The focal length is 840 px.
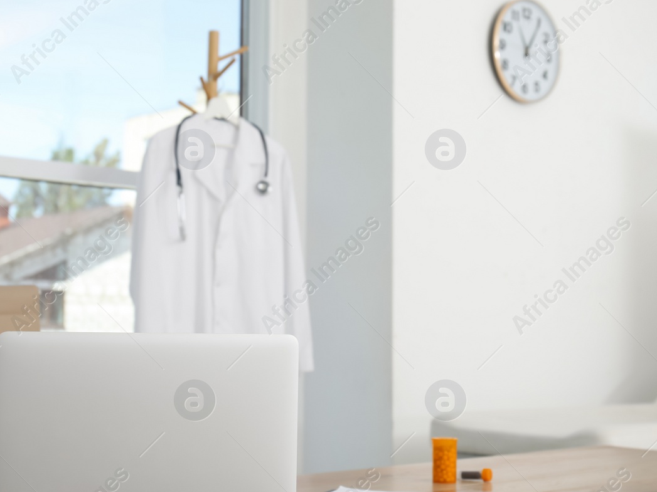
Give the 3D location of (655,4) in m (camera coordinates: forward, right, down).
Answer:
(3.67, 1.41, -1.04)

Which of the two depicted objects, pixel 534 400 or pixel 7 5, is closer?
pixel 7 5

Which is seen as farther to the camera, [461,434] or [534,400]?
[534,400]

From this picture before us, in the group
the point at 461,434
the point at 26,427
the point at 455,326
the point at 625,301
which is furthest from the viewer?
the point at 625,301

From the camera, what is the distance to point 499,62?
305cm

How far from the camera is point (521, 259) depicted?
122 inches

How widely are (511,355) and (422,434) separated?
508mm

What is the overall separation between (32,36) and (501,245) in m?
1.73

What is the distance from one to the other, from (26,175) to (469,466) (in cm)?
173

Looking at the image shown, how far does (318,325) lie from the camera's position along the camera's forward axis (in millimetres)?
2974

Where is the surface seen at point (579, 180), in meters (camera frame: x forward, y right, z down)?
(3.32, 0.99, -0.26)

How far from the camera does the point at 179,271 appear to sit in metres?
2.49

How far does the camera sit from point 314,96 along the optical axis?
10.2 feet

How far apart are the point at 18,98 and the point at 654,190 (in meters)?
2.60

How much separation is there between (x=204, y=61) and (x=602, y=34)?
163 cm

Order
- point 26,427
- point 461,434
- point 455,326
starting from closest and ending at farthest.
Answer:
point 26,427, point 461,434, point 455,326

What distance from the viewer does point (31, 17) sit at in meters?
2.61

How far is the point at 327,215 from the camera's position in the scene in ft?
9.84

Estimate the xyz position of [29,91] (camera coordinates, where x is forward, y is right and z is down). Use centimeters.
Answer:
(261, -93, -48)

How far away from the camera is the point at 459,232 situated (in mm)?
2928

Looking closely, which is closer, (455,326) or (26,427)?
(26,427)

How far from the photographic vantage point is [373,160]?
2.85 metres

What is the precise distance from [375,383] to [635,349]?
53.9 inches
